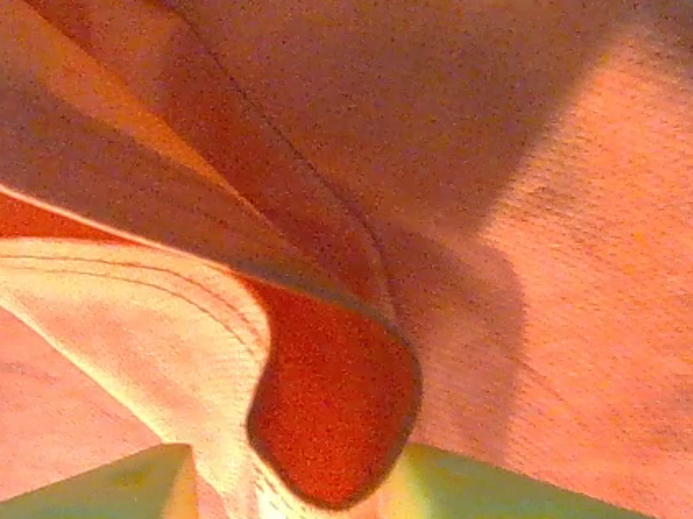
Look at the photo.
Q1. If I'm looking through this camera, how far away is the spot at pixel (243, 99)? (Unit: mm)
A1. 131

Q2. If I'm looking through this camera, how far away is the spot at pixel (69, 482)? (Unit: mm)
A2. 76

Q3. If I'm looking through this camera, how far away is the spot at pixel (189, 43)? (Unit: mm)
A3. 129

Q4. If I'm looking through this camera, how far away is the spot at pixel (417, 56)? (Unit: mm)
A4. 118

